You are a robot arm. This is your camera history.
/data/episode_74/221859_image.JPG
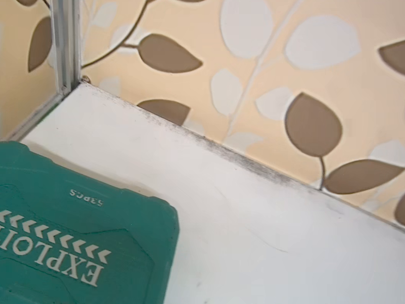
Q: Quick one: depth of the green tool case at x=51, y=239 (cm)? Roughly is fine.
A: 22 centimetres.
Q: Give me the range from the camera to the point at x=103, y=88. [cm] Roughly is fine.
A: 49 centimetres.
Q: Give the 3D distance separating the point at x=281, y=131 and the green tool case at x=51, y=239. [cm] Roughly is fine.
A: 39 centimetres.
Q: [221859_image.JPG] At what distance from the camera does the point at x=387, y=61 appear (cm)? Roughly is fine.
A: 40 centimetres.
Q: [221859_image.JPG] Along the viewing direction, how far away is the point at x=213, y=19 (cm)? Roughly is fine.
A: 40 centimetres.
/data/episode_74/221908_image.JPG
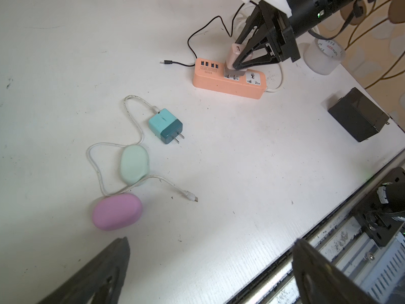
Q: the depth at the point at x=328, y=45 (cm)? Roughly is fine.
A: 44 centimetres.
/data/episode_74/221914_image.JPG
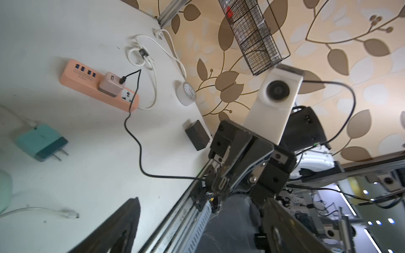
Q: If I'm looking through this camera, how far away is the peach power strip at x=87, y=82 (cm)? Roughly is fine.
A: 31 centimetres.
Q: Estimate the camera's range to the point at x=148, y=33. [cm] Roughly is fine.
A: 61 centimetres.
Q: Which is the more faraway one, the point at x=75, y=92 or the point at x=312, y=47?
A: The point at x=312, y=47.
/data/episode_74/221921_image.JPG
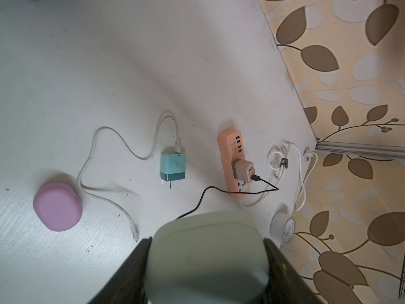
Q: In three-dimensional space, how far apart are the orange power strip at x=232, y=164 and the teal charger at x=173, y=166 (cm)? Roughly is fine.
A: 14 centimetres.
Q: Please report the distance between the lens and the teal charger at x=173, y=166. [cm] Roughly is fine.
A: 30 centimetres.
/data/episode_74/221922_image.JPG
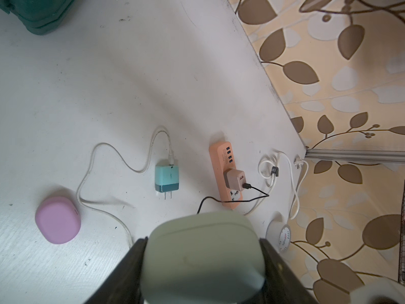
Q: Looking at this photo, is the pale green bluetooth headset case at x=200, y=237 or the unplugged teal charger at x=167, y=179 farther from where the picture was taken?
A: The unplugged teal charger.
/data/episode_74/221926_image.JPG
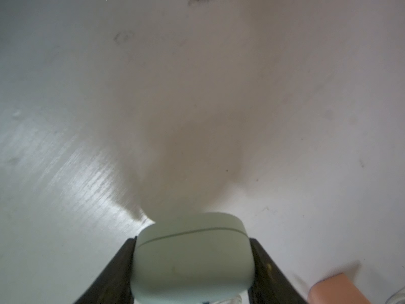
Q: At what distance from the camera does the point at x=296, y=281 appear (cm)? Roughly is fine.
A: 19 centimetres.
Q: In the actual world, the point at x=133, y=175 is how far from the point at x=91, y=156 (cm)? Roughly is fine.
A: 2 centimetres.
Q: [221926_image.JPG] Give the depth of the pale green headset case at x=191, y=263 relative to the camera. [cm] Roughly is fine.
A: 7 centimetres.
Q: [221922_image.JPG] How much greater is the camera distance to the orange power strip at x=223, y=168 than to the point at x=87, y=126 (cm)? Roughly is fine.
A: 14 centimetres.
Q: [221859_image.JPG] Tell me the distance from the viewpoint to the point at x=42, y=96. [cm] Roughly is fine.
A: 41 centimetres.
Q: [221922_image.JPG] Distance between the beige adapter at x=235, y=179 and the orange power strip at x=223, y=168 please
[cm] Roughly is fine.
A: 4 centimetres.
